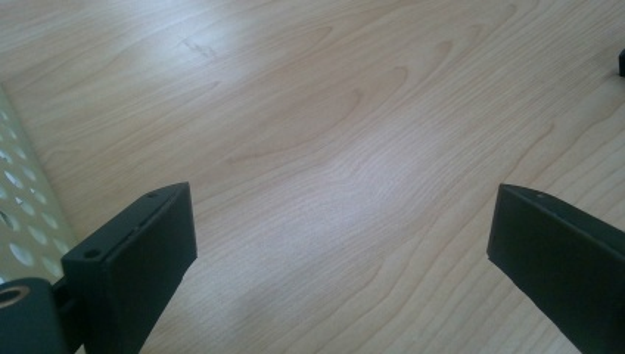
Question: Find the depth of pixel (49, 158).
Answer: 0.180 m

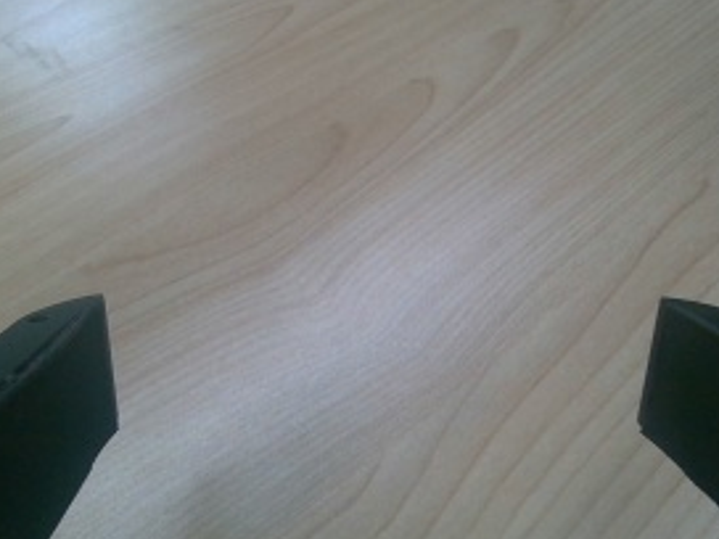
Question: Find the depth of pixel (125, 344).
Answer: 0.156 m

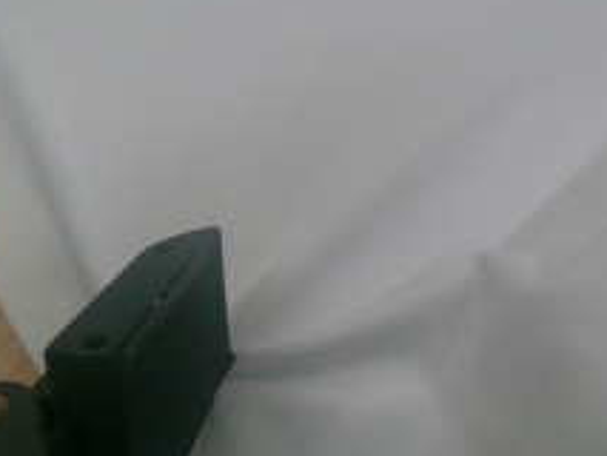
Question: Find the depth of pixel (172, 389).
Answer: 0.077 m

